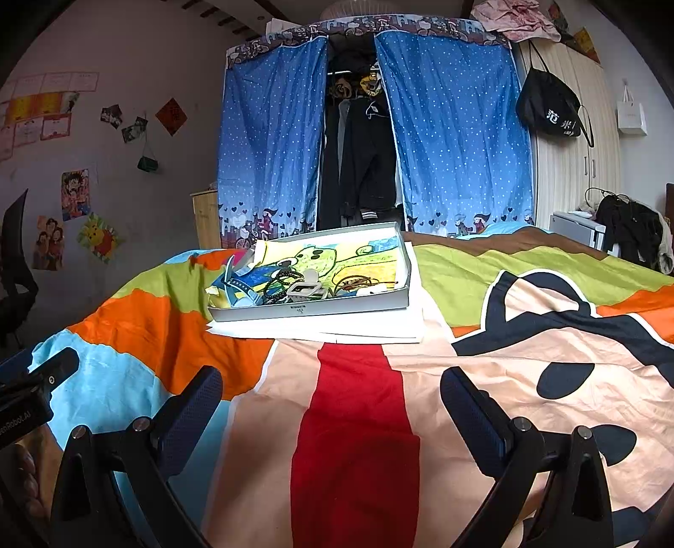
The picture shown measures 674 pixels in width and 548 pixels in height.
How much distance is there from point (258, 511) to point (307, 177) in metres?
1.193

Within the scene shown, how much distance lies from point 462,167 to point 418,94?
39.6 centimetres

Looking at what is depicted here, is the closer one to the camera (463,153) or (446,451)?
(446,451)

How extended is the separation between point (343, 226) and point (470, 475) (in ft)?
3.935

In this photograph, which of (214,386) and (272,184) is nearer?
(214,386)

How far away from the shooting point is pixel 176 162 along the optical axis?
2023 mm

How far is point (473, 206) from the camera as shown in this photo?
102.8 cm

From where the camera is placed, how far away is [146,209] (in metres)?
1.787

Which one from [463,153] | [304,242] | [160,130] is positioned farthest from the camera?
[160,130]

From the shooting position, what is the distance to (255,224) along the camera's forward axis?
1349 mm

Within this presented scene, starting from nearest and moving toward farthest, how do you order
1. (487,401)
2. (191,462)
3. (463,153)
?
(487,401) < (191,462) < (463,153)

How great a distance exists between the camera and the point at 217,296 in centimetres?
45.4

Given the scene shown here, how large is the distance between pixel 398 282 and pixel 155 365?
1.327ft

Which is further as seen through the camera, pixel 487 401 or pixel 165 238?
pixel 165 238

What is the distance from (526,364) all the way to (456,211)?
965 millimetres

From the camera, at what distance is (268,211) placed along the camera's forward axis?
1.301m

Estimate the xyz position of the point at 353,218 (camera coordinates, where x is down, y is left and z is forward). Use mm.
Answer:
(-275, -83, 1284)

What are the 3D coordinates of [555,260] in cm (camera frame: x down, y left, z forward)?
(-4.0, -46.7, 41.3)

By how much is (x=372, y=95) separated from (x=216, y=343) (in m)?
1.292

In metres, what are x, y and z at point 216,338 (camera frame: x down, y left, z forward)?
(0.102, 0.195, 0.381)

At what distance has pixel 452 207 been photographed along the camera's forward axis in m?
1.080

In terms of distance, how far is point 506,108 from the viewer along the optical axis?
0.814 metres

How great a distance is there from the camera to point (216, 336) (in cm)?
38.8
